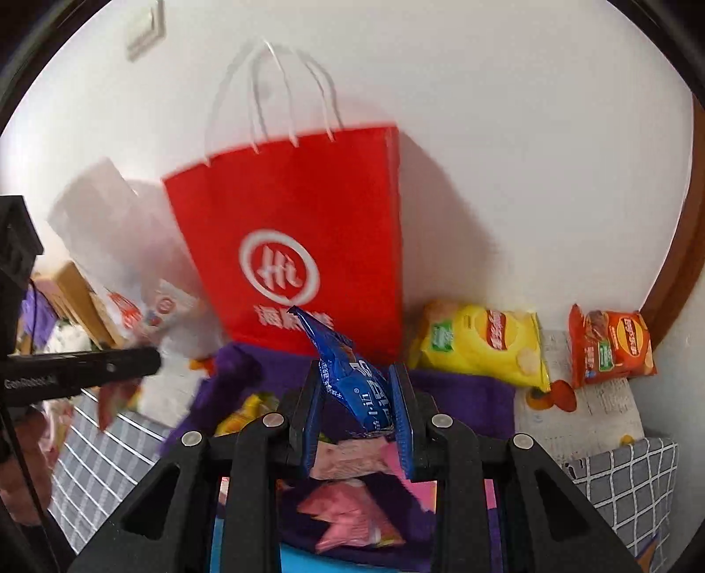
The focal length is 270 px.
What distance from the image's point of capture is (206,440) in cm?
6.6

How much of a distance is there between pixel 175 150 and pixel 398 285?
356 millimetres

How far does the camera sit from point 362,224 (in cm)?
20.4

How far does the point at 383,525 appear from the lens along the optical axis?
0.566 ft

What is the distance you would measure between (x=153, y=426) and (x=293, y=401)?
1.107ft

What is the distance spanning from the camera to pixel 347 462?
8.68 inches

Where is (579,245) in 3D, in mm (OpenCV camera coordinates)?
(293, -72, 267)

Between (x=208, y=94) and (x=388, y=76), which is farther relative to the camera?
(x=208, y=94)

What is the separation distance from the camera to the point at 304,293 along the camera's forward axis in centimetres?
26.6

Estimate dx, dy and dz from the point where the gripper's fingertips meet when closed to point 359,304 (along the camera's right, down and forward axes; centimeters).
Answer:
(0.0, -3.3, 12.8)

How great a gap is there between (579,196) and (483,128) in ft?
0.484

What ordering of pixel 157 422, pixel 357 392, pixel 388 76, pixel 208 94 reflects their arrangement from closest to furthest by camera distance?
pixel 357 392, pixel 388 76, pixel 208 94, pixel 157 422

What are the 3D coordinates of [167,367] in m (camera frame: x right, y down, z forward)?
(-0.314, 0.111, 0.358)

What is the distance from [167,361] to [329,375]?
417mm

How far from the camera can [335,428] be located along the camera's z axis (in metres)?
0.276

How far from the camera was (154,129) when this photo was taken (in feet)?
0.818

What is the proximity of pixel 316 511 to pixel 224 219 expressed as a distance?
0.270m

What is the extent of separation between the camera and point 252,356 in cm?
33.9

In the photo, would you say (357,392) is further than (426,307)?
No

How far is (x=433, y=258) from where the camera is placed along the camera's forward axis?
1.086 feet

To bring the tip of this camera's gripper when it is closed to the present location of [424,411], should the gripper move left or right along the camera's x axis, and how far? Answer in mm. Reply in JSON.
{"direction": "right", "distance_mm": 21}

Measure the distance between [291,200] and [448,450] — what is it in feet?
0.660

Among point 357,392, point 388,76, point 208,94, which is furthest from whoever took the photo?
point 208,94

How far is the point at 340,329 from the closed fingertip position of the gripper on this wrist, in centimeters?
15.8

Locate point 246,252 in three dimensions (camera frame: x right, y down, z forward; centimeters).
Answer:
(-11.0, -4.7, 24.9)

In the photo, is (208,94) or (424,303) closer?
(208,94)

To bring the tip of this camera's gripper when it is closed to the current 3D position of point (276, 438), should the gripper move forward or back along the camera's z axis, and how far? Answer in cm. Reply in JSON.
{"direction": "back", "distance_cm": 5.7}
